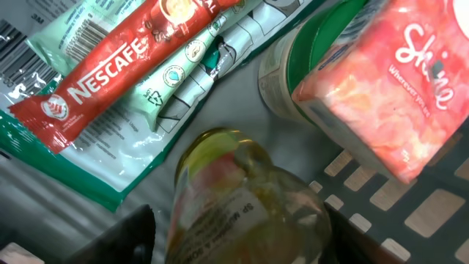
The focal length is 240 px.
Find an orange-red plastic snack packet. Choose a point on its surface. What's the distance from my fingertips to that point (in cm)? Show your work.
Where the fingertips would meet: pixel (232, 216), depth ≈ 9.5 cm
Orange-red plastic snack packet: pixel (166, 21), depth ≈ 12.0 cm
Ahead = object depth - fingertip depth = 12.0 - 9.5 = 2.5 cm
Right of the fingertips ≈ -3.4 cm
Down from the fingertips ≈ -9.0 cm
Straight-line distance = √(ahead² + right² + down²) = √(2.5² + (-3.4)² + (-9.0)²) = 9.9 cm
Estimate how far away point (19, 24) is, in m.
0.131
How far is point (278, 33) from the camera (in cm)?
16.6
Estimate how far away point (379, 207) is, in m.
0.134
